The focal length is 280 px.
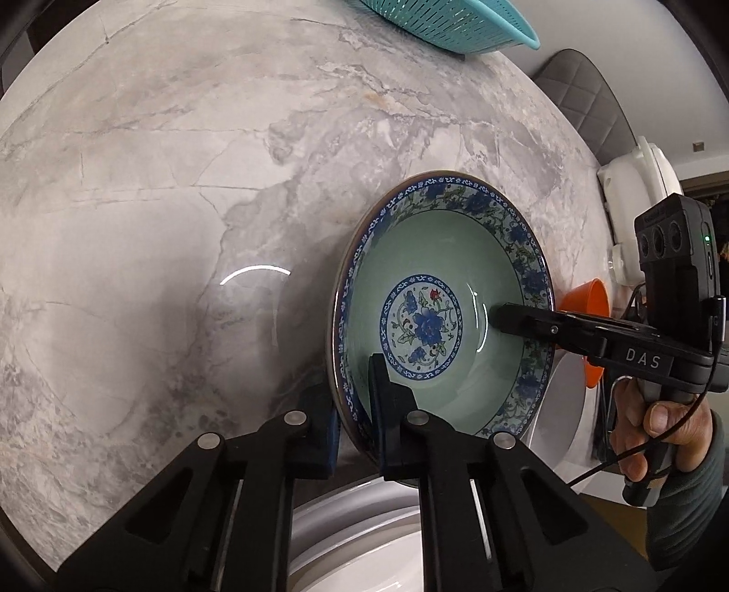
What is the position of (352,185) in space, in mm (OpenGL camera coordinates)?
(-3, 73, -177)

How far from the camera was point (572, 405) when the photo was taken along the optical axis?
206 mm

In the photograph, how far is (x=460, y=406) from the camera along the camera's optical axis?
157mm

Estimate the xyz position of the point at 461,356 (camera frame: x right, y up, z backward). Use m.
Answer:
(0.065, -0.038, -0.164)

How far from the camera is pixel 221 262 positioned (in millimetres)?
143

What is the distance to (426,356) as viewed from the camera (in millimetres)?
156

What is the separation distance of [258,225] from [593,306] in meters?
0.38

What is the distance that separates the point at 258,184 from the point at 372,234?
9.1 centimetres

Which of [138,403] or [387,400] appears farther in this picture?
[138,403]

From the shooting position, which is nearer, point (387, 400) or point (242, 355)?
point (387, 400)

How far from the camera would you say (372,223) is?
0.333 ft

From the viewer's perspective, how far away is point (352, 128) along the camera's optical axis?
179mm

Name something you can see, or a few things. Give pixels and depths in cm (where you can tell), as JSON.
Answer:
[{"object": "teal colander", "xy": [447, 22]}, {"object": "orange bowl", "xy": [587, 310]}, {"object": "marble table", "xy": [182, 181], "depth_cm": 13.3}, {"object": "white appliance", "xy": [638, 205]}, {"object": "blue-and-green patterned bowl", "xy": [437, 313], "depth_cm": 15.9}]

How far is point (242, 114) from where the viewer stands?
14.7cm

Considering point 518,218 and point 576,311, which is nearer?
point 518,218

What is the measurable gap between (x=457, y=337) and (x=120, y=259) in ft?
0.68

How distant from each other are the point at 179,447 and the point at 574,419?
0.34 meters

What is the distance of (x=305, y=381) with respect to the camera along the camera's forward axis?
157mm
